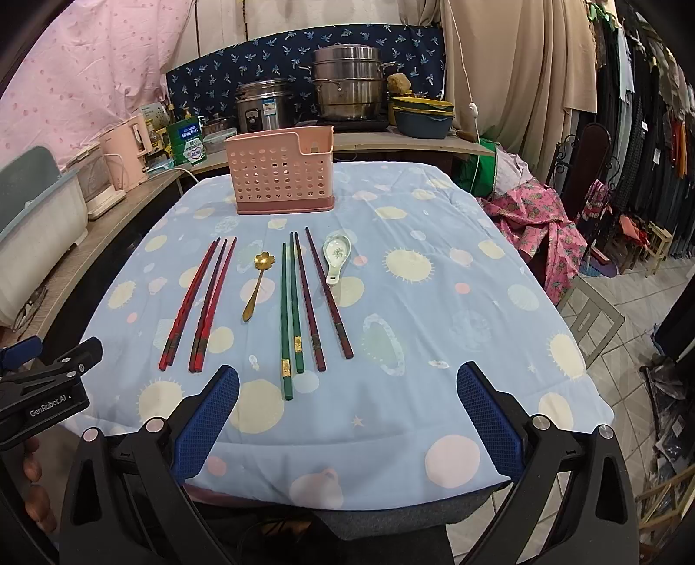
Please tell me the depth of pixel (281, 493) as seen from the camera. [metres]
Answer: 0.161 m
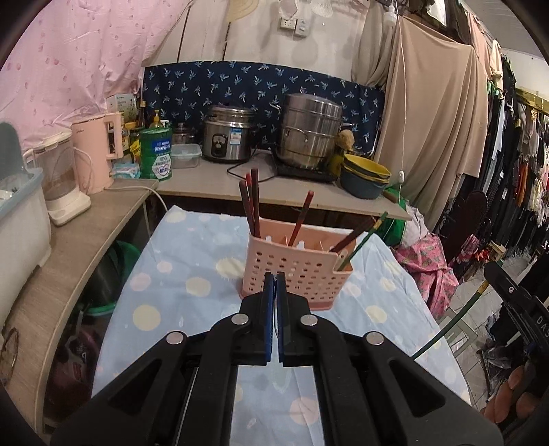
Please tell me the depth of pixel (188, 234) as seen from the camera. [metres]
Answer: 0.490 m
